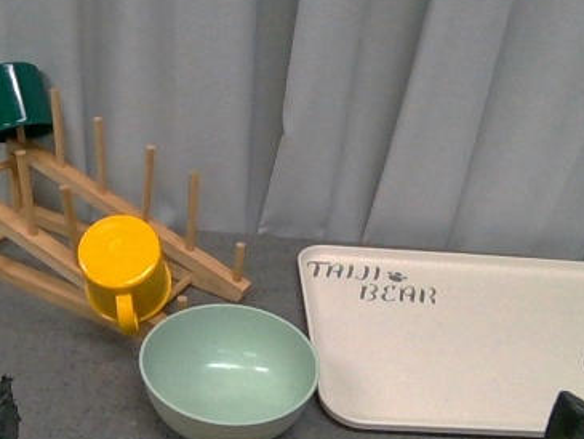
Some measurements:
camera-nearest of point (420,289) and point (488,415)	Point (488,415).
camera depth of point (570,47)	685 millimetres.
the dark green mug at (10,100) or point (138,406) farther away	The dark green mug at (10,100).
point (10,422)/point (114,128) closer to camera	Point (10,422).
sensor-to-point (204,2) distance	636 millimetres.
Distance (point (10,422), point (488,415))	505 millimetres.
